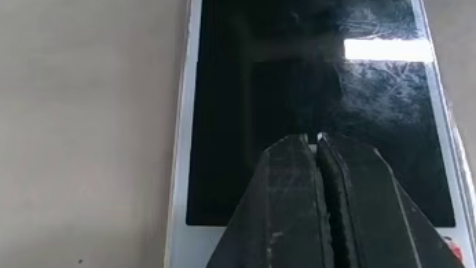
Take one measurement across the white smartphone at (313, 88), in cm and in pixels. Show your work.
Actual size ≈ 5.7 cm
Edge pixels: (180, 102), (437, 76)
Apparent size = √((437 - 180)² + (102 - 76)²) = 258 px
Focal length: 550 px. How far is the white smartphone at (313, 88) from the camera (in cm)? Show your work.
Distance = focal length × actual size / apparent size = 550 × 5.7 / 258 = 12.2 cm
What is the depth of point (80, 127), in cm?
12.5
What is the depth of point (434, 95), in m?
0.117
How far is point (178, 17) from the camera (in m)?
0.145
